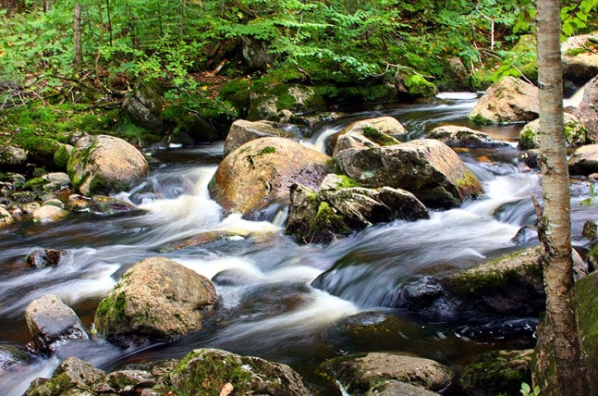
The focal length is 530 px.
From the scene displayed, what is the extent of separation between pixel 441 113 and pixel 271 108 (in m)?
4.23

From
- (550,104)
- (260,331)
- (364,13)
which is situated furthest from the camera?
(364,13)

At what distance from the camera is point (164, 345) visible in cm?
494

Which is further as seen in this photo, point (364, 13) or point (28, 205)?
point (364, 13)

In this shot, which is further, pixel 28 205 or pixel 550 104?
pixel 28 205

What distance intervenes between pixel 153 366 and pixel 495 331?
2912 mm

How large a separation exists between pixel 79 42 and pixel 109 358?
1083 cm

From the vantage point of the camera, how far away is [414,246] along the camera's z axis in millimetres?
6538

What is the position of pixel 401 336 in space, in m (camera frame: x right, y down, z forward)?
(0.91, 1.23, 4.69)

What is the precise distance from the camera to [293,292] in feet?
19.7

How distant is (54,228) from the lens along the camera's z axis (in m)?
8.71

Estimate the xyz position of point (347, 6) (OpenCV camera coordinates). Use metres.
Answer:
(1.32, -5.28, 14.55)

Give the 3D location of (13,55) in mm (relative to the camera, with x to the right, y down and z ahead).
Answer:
(-5805, -2903, 10740)

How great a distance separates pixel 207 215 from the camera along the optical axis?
8908 millimetres

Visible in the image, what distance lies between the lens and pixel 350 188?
7.35m

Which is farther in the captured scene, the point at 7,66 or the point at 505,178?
the point at 7,66

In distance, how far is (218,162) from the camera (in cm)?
1135

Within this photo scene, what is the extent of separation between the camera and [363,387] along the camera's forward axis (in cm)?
365

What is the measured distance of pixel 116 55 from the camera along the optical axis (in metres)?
14.4

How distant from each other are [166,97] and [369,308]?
9.30m

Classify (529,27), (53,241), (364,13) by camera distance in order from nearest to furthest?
(529,27) → (53,241) → (364,13)

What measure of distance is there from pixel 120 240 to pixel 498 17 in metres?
8.21

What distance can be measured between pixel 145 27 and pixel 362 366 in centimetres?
1256
